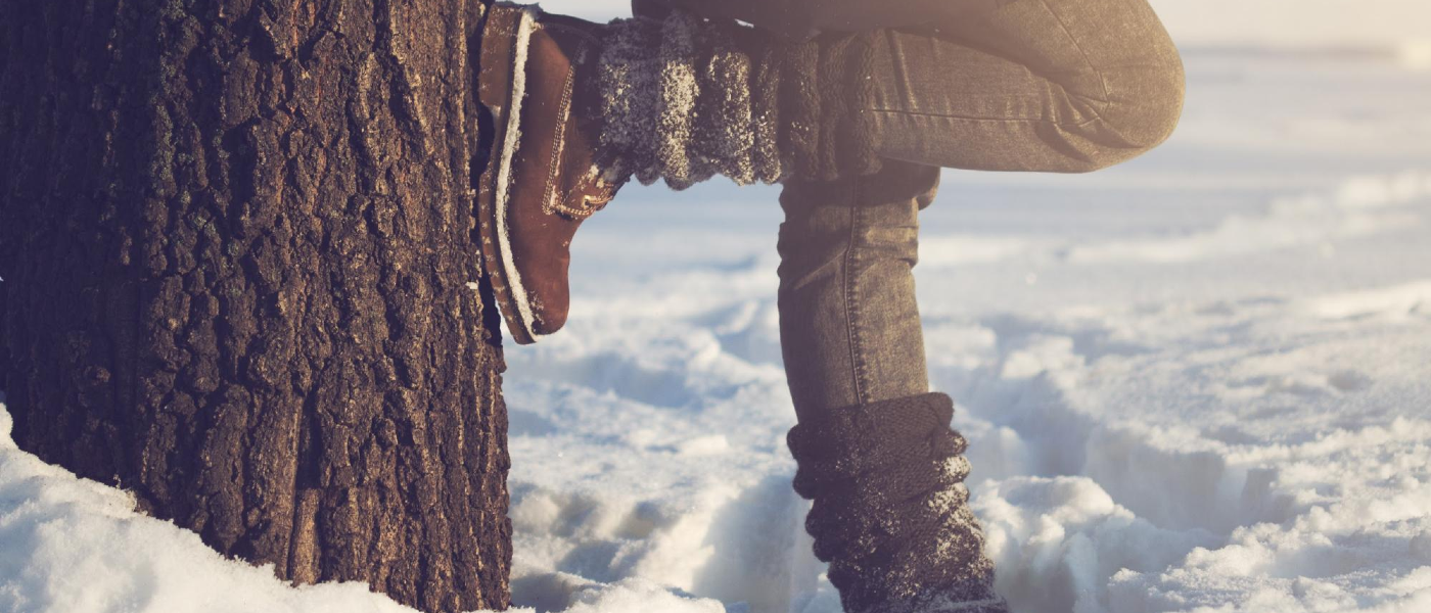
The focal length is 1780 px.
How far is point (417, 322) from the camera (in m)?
1.307
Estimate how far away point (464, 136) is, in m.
1.339
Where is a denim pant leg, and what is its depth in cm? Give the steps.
Location: (854, 287)
Edges: (841, 405), (862, 179)
Apparent size = √((862 − 841)² + (405 − 179)²) = 227 px
Physical size ≈ 19.1 cm
Distance = focal length × physical size ÷ apparent size = 1780 × 19.1 ÷ 227 = 149.8 cm
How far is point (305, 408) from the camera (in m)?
1.281
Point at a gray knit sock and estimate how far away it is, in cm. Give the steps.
Location: (729, 103)
Edges: (600, 95), (866, 114)
Apparent size = √((866 − 600)² + (114 − 95)²) = 267 px
Physical size ≈ 20.9 cm
Distance = focal length × physical size ÷ apparent size = 1780 × 20.9 ÷ 267 = 139.3 cm
